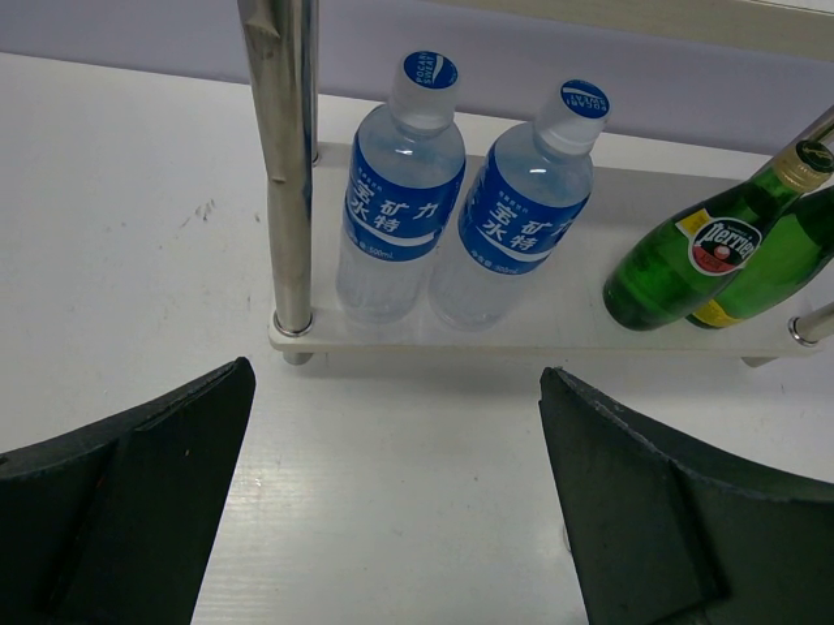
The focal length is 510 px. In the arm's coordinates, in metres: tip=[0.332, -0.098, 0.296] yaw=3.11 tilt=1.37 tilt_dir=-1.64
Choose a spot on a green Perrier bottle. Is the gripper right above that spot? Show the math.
Green Perrier bottle: pixel (691, 257)
Going straight down, the gripper lands at: (335, 504)
Offset right in the picture ≈ 0.219 m
Offset up in the picture ≈ 0.148 m
Picture right, in the arm's axes = (cos(yaw), sin(yaw)) = (cos(3.11), sin(3.11)) = (-1.000, 0.032)
Picture up, in the arm's axes = (-sin(yaw), cos(yaw)) = (-0.032, -1.000)
Move = offset right * picture right + offset up * picture up = 0.219 * (-1.000, 0.032) + 0.148 * (-0.032, -1.000) = (-0.224, -0.141) m
New position = tip + move = (0.332, -0.098) + (-0.224, -0.141) = (0.108, -0.239) m
Distance to move = sqrt((-0.224)^2 + (-0.141)^2) = 0.265 m
Lined up (within 0.02 m)? 0.265 >= 0.02, so no
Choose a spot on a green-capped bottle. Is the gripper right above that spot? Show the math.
Green-capped bottle: pixel (798, 248)
Going straight down, the gripper lands at: (335, 504)
Offset right in the picture ≈ 0.295 m
Offset up in the picture ≈ 0.157 m
Picture right, in the arm's axes = (cos(yaw), sin(yaw)) = (cos(3.11), sin(3.11)) = (-1.000, 0.032)
Picture up, in the arm's axes = (-sin(yaw), cos(yaw)) = (-0.032, -1.000)
Move = offset right * picture right + offset up * picture up = 0.295 * (-1.000, 0.032) + 0.157 * (-0.032, -1.000) = (-0.300, -0.148) m
New position = tip + move = (0.332, -0.098) + (-0.300, -0.148) = (0.032, -0.246) m
Distance to move = sqrt((-0.300)^2 + (-0.148)^2) = 0.335 m
Lined up (within 0.02 m)? 0.335 >= 0.02, so no
